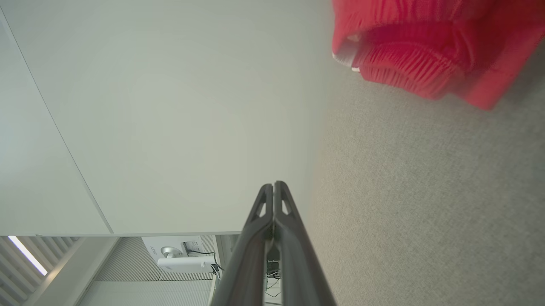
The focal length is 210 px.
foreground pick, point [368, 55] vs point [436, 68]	point [436, 68]
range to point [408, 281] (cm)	17.5
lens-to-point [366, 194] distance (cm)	23.6
